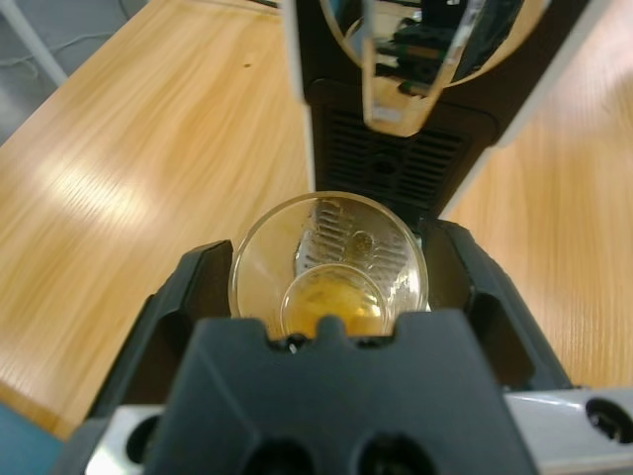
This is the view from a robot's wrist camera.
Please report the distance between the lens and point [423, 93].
8.7 cm
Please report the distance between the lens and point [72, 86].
31.4 cm
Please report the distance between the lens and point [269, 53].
33.6 cm
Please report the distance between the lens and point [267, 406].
4.5 cm
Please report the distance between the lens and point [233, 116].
29.6 cm
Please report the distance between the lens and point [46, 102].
30.4 cm
